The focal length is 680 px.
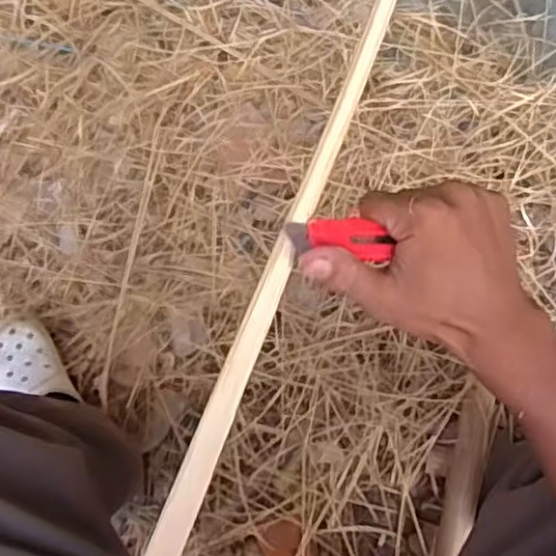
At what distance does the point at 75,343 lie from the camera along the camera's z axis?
3.164 feet

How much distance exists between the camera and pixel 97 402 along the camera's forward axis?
36.37 inches

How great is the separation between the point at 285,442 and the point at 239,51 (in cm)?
57.6

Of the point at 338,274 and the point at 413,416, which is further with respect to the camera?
the point at 413,416

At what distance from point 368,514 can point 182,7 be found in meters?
0.786

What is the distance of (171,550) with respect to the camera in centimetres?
30.7

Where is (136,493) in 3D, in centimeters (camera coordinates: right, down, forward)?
(-17.4, 26.8, 89.5)

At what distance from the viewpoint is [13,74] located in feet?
3.455

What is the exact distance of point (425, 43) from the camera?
989mm

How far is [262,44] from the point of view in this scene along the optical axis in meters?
1.026

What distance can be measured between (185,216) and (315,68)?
11.57 inches

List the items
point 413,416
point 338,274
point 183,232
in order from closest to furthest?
point 338,274
point 413,416
point 183,232

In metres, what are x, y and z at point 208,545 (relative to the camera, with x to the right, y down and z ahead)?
(-0.081, 0.324, 0.868)

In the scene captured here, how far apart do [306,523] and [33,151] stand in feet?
2.144

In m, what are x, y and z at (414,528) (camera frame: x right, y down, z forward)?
(0.172, 0.308, 0.855)

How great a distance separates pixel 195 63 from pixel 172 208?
0.227 m

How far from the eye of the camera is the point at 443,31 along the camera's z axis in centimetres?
98.6

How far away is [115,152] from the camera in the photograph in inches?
38.24

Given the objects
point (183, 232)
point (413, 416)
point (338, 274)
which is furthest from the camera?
point (183, 232)

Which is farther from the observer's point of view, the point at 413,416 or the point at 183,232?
the point at 183,232

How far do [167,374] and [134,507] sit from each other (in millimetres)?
168

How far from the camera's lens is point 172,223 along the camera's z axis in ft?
3.196
